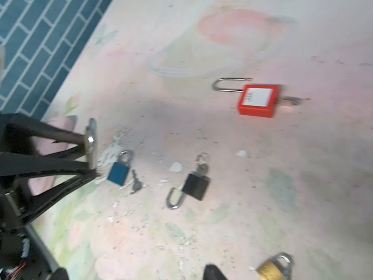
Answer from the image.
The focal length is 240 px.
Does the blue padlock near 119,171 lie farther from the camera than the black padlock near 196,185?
Yes
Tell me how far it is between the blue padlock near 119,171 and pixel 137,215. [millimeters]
82 mm
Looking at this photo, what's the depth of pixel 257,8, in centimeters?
46.8 cm
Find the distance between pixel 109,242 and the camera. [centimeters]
37.8 cm
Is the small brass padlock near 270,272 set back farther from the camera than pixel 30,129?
Yes
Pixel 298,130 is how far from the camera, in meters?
0.348 m
